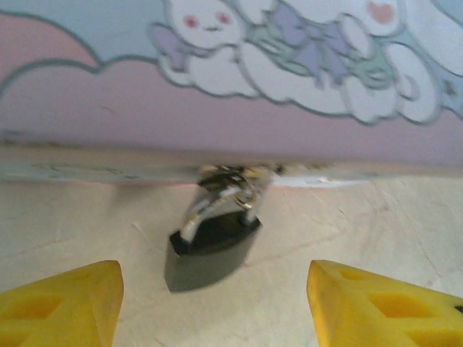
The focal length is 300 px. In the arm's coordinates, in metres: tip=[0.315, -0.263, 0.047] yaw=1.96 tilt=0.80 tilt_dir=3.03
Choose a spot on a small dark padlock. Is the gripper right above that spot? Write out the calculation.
Small dark padlock: pixel (211, 245)
Spot straight below the gripper: (193, 271)
Error right in the picture: about -0.003 m
Error up in the picture: about 0.010 m
Picture right, in the arm's axes = (cos(yaw), sin(yaw)) = (cos(1.96), sin(1.96)) = (-0.379, 0.925)
Picture up, in the arm's axes = (-sin(yaw), cos(yaw)) = (-0.925, -0.379)
Move = error right * picture right + error up * picture up = -0.003 * (-0.379, 0.925) + 0.010 * (-0.925, -0.379) = (-0.008, -0.007) m
New position = tip + move = (0.315, -0.263) + (-0.008, -0.007) = (0.307, -0.270) m
Length of the move = sqrt((-0.008)^2 + (-0.007)^2) = 0.011 m
Lined up (within 0.02 m)? 0.011 < 0.02, so yes
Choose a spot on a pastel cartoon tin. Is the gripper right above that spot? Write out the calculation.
Pastel cartoon tin: pixel (201, 70)
Spot straight below the gripper: (193, 271)
Error right in the picture: about -0.026 m, after correcting for the viewing angle (in raw pixels, the point is right of the landing spot)
Error up in the picture: about 0.040 m
Picture right, in the arm's axes = (cos(yaw), sin(yaw)) = (cos(1.96), sin(1.96)) = (-0.379, 0.925)
Picture up, in the arm's axes = (-sin(yaw), cos(yaw)) = (-0.925, -0.379)
Move = error right * picture right + error up * picture up = -0.026 * (-0.379, 0.925) + 0.040 * (-0.925, -0.379) = (-0.027, -0.039) m
New position = tip + move = (0.315, -0.263) + (-0.027, -0.039) = (0.288, -0.302) m
Length of the move = sqrt((-0.027)^2 + (-0.039)^2) = 0.047 m
Lined up (within 0.02 m)? 0.047 >= 0.02, so no
